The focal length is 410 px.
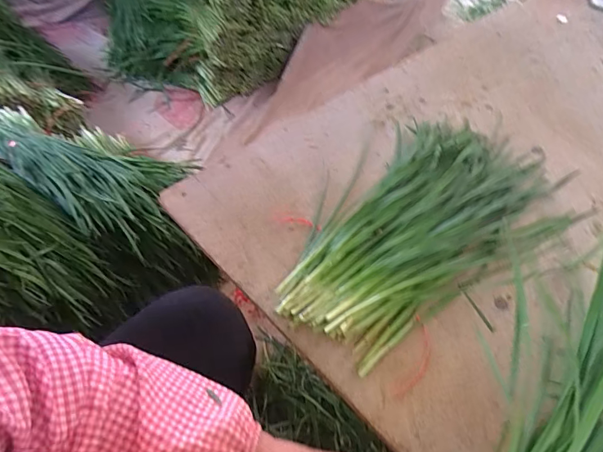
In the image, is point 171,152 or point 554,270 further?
point 171,152

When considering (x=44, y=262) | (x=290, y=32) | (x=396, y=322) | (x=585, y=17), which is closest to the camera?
(x=396, y=322)

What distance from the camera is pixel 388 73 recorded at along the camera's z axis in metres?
0.770

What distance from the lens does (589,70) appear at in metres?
0.804

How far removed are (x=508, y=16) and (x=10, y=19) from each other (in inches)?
50.08

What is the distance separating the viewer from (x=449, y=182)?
1.901ft

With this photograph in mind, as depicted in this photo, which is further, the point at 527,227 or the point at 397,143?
the point at 397,143

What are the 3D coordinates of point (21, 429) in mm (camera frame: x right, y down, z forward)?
(-173, 126, 265)

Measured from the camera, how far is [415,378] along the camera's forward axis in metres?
0.441

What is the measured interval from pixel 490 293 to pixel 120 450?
1.403ft

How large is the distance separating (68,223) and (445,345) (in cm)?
63.1

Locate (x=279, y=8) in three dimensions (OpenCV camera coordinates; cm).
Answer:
(-6.1, -60.9, 115.6)

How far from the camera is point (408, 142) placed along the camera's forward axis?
2.172 ft

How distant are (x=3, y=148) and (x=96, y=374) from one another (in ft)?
2.221

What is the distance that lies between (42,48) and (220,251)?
3.354ft

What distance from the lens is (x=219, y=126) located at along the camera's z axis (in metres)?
1.212

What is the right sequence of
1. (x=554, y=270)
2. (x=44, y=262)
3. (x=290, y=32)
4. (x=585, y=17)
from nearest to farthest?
(x=554, y=270), (x=44, y=262), (x=585, y=17), (x=290, y=32)

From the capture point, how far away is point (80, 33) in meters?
1.425

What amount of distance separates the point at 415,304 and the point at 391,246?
0.075 m

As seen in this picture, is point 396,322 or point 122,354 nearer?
point 122,354

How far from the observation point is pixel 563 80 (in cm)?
78.4

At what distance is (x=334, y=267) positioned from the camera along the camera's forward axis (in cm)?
49.6

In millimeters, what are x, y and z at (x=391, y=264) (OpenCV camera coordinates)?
(107, 45, 481)
